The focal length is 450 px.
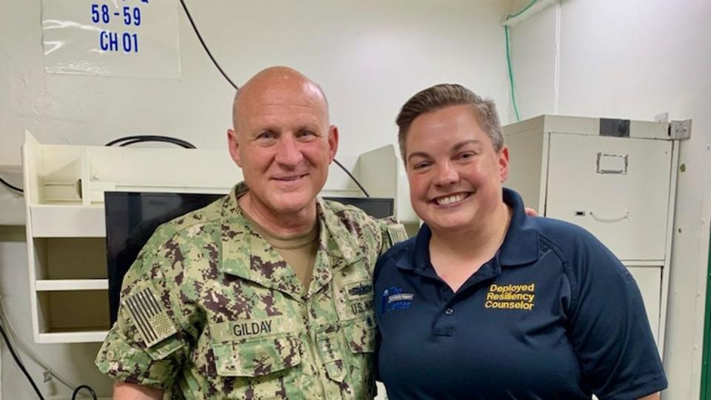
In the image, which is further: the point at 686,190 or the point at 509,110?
the point at 509,110

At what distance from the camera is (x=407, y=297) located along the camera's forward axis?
101cm

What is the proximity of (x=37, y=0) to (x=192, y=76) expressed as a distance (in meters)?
0.64

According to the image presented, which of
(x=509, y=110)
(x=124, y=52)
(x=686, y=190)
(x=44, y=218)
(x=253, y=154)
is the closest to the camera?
(x=253, y=154)

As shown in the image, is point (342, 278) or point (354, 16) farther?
point (354, 16)

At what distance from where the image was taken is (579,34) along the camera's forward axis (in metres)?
2.02

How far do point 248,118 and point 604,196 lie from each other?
1268 millimetres

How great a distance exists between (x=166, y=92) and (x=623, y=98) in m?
1.91

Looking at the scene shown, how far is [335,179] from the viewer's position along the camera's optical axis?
6.87 feet

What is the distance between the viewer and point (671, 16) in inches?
62.9

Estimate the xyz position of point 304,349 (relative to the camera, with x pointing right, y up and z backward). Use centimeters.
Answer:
(-12, -34, -103)

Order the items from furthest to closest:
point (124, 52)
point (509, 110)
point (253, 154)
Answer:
point (509, 110) > point (124, 52) > point (253, 154)

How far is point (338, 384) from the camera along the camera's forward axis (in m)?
1.03

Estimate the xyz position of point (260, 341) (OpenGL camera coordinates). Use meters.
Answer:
(-0.21, -0.31, -1.00)

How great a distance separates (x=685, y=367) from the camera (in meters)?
1.53

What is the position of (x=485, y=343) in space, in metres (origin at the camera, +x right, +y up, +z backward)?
(0.25, -0.28, -0.87)

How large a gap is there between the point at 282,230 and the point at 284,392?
1.24 ft

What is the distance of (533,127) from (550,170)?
169 millimetres

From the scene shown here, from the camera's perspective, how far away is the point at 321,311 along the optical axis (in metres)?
1.08

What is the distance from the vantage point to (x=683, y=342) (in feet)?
5.06

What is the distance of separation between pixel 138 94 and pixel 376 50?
1.12 metres

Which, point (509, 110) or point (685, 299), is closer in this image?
point (685, 299)

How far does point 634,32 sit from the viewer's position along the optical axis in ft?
5.74
